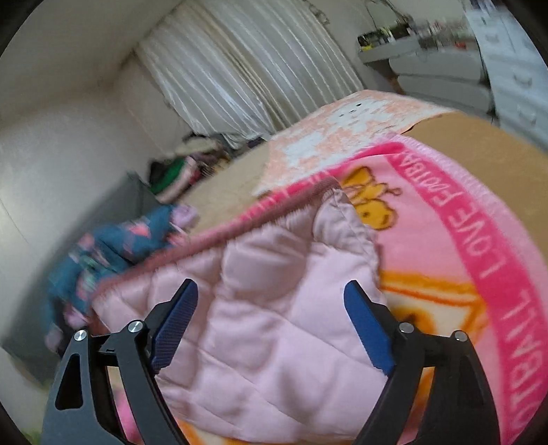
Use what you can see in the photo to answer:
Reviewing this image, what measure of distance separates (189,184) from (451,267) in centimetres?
209.8

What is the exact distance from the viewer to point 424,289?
216mm

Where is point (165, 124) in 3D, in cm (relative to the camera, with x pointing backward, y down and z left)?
(-244.1, -135.4, 147.5)

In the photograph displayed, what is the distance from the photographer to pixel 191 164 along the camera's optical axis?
1.99 m

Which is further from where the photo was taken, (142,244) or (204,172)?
(204,172)

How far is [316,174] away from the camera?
54.2cm

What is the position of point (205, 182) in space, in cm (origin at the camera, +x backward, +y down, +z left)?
(-175.8, -34.5, 58.5)

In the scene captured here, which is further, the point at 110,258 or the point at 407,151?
the point at 110,258

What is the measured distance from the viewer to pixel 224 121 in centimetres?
242.8

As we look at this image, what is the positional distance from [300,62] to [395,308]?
2.61m

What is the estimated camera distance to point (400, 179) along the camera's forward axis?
1.249 feet

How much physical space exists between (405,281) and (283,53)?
2593 millimetres

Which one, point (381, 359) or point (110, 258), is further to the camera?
point (110, 258)

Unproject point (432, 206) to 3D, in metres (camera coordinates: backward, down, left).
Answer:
(-0.289, -0.028, -0.267)

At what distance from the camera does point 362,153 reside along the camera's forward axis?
503 millimetres

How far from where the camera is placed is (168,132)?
2501 mm

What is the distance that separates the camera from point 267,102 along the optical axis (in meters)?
2.22

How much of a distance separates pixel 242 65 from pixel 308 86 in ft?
2.67

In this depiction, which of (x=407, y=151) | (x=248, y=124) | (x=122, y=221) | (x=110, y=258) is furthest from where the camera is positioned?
(x=248, y=124)

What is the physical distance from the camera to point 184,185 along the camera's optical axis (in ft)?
6.38

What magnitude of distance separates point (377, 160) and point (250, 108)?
227.0 cm

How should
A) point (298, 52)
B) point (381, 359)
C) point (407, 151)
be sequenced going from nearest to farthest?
point (381, 359) → point (407, 151) → point (298, 52)

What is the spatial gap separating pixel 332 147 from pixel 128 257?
96.6 centimetres
